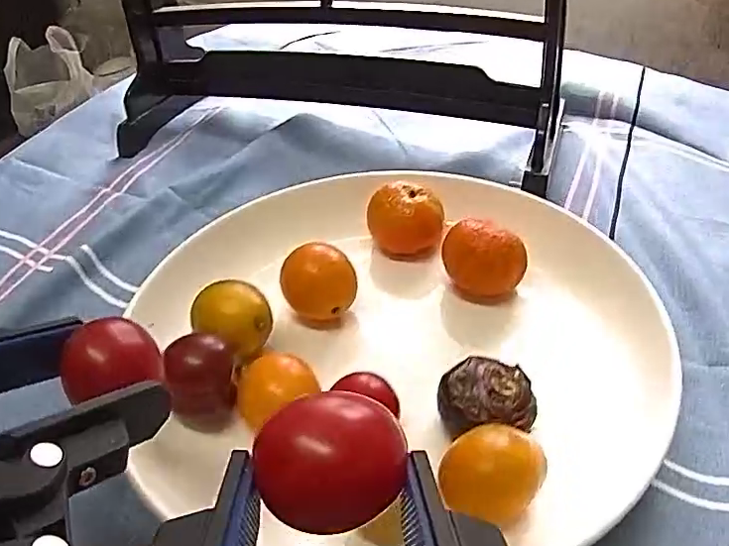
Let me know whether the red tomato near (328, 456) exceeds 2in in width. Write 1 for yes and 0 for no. 0
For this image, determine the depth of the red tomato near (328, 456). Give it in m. Roughly 0.108m.
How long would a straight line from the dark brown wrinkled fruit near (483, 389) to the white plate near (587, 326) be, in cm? Roughly 8.3cm.
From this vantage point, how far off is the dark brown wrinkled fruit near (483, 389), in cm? Roughly 23.6cm.
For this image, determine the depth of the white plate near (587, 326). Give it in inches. Roughly 11.1in.
